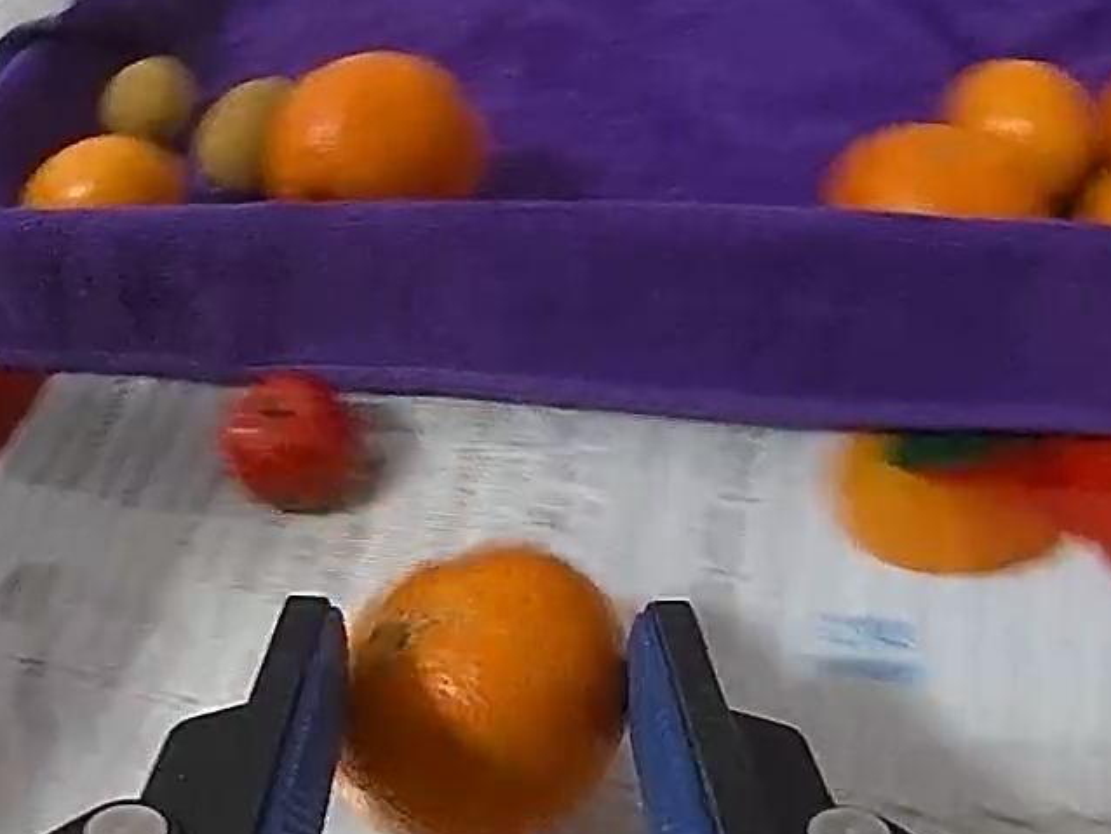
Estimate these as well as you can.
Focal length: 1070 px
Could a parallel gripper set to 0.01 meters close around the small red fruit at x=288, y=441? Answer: no
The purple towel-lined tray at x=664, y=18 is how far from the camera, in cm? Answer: Estimated at 28.4 centimeters.
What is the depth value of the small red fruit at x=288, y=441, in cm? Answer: It's roughly 17.6 centimeters from the lens.
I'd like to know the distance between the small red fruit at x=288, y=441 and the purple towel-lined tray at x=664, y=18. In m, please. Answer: Approximately 0.173 meters.
